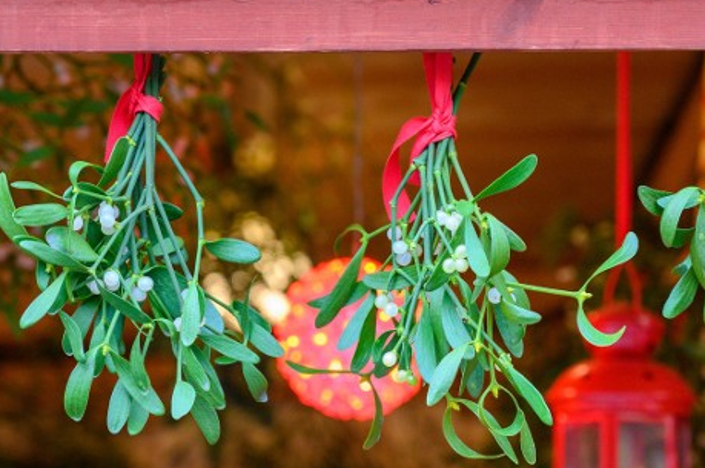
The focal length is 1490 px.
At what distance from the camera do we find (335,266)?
2573 mm

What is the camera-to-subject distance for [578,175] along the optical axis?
552cm

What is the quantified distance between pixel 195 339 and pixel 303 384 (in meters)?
0.88

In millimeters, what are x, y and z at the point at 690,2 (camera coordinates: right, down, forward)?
(367, -252, 1607)

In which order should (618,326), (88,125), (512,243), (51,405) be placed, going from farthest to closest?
(51,405) > (88,125) > (618,326) > (512,243)

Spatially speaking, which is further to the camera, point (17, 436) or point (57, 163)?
point (17, 436)

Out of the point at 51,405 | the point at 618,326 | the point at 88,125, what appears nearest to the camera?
the point at 618,326

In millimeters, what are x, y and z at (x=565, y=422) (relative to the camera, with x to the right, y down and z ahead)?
(363, 322, 2514)

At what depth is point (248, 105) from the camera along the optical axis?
4.15 metres

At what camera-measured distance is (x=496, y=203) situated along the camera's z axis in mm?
5522

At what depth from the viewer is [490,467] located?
374 cm

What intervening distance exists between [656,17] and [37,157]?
4.01 feet

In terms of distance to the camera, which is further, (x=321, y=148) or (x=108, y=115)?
(x=321, y=148)

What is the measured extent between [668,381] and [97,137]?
4.66ft

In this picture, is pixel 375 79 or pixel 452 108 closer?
pixel 452 108

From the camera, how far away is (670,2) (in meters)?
1.60

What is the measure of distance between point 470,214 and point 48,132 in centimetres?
171

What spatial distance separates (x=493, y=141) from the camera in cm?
518

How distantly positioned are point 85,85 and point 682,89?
90.6 inches

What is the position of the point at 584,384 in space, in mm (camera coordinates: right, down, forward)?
(389, 252, 2477)

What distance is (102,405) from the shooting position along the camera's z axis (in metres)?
5.20

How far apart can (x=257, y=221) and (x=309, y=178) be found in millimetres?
467

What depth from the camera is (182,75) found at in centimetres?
310
